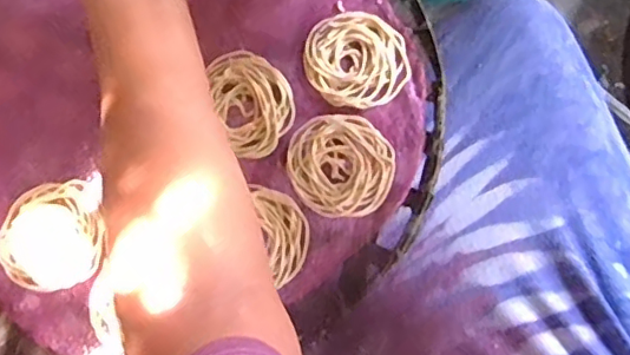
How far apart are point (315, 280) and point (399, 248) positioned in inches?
2.40

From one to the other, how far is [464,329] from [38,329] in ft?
0.940

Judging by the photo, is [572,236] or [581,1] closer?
[572,236]

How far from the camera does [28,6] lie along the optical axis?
1.616 feet

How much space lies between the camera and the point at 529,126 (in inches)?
20.29

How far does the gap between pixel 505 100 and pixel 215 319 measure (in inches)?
12.12

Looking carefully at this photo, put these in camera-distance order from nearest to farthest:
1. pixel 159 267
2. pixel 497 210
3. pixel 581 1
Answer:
pixel 159 267
pixel 497 210
pixel 581 1

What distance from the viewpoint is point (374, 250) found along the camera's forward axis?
45.5 centimetres

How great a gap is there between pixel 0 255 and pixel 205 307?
193 millimetres

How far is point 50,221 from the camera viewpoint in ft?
1.492

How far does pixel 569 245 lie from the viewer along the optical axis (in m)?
0.484

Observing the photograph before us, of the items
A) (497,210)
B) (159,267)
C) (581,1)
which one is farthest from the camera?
(581,1)

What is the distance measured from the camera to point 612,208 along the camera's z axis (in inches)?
19.87

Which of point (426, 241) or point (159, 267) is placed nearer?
point (159, 267)

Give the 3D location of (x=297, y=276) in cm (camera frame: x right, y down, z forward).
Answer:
(-1.1, 6.6, 44.6)

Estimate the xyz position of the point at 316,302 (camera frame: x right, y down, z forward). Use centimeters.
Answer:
(0.1, 8.3, 44.3)

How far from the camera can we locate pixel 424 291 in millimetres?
482

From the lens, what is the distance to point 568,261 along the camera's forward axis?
1.572 ft

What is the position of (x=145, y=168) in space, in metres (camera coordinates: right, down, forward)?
(-0.089, -0.005, 0.351)

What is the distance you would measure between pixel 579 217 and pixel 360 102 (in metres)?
0.190

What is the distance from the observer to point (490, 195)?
503 mm

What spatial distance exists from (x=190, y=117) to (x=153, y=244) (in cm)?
7.5

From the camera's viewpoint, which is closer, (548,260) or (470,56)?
(548,260)
